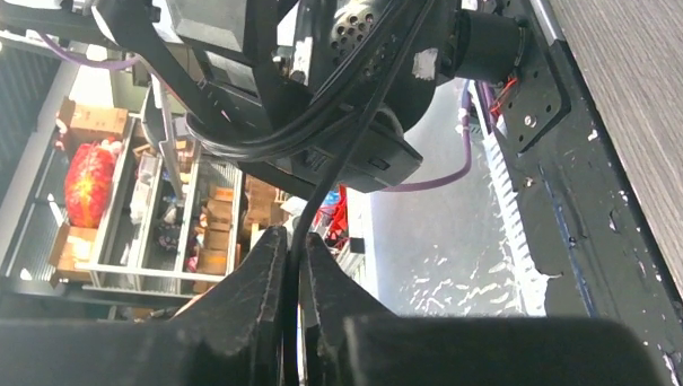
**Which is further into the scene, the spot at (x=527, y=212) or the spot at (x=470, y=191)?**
The spot at (x=470, y=191) is deeper.

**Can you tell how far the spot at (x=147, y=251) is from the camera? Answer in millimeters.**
Looks like 3695 millimetres.

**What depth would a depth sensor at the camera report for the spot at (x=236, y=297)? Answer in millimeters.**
Around 88 millimetres.

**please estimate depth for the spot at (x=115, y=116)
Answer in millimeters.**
That's 4043 millimetres.

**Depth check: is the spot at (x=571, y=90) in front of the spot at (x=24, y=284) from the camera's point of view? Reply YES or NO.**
YES.

